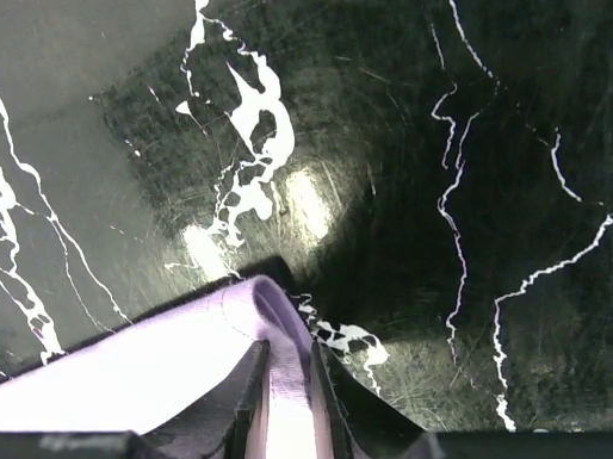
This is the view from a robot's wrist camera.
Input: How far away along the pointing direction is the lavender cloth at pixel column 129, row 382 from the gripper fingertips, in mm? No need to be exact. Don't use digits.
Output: Ten millimetres
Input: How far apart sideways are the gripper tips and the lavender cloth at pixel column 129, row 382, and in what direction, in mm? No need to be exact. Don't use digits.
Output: Sixty-four millimetres left
